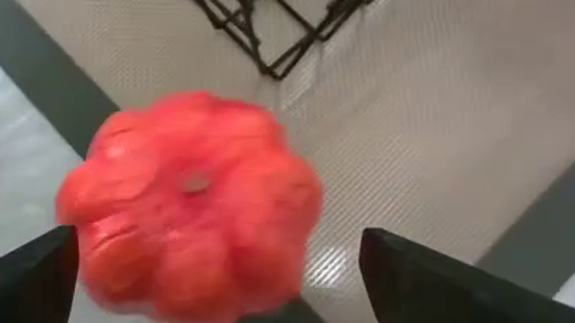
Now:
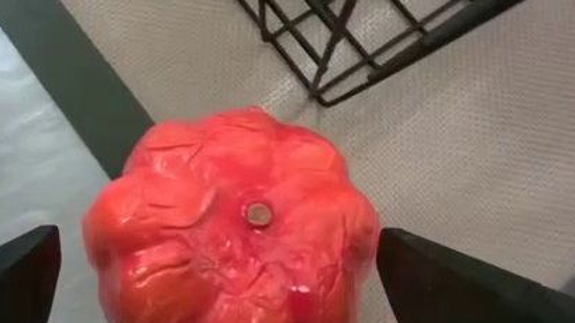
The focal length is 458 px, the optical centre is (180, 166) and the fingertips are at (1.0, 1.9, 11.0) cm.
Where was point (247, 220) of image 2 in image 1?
[187, 188]
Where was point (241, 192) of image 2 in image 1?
[181, 164]
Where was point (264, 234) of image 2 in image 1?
[202, 198]
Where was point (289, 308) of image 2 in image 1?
[228, 259]
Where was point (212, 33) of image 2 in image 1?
[170, 27]
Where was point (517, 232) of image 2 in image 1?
[469, 175]
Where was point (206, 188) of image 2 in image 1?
[150, 164]
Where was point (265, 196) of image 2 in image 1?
[203, 165]
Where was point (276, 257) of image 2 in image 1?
[213, 217]
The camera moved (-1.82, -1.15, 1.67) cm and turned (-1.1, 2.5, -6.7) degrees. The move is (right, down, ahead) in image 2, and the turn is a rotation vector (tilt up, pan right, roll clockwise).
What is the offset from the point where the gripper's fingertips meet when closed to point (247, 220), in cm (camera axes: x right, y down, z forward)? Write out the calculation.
Same point in image 1: (187, 188)
Lens distortion: small
Corrected for the turn = (187, 188) rotated by (1.1, -2.5, 6.7) degrees = (165, 179)
Parallax in x = 165 − 247 = -82 px
Pixels from centre = 165 − 180 = -15 px
Depth = (focal length × move right − pixels from centre × move ahead) / parallax = (458 × (-1.82) − (-15) × 1.67) / (-82) = (-833.56 − (-25.05)) / (-82) = -808.51 / (-82) = 9.9 cm
Right of the camera = (x − centre x) × depth / focal length = (247 − 180) × 9.9 / 458 = 1.4 cm
Down from the camera = (y − centre y) × depth / focal length = (220 − 166) × 9.9 / 458 = 1.2 cm
Offset = (right, down, depth) − fingertips = (1.4, 1.2, 9.9) − (1.0, 1.9, 11.0) = (0.4, -0.7, -1.1) cm
Between the fingers? maybe
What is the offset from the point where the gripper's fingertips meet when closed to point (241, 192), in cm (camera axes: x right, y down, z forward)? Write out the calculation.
Same point in image 1: (181, 164)
Lens distortion: small
Corrected for the turn = (181, 164) rotated by (1.1, -2.5, 6.7) degrees = (162, 154)
Parallax in x = 162 − 241 = -79 px
Pixels from centre = 162 − 180 = -18 px
Depth = (focal length × move right − pixels from centre × move ahead) / parallax = (458 × (-1.82) − (-18) × 1.67) / (-79) = (-833.56 − (-30.06)) / (-79) = -803.5 / (-79) = 10.2 cm
Right of the camera = (x − centre x) × depth / focal length = (241 − 180) × 10.2 / 458 = 1.4 cm
Down from the camera = (y − centre y) × depth / focal length = (192 − 166) × 10.2 / 458 = 0.6 cm
Offset = (right, down, depth) − fingertips = (1.4, 0.6, 10.2) − (1.0, 1.9, 11.0) = (0.4, -1.3, -0.8) cm
Between the fingers? maybe
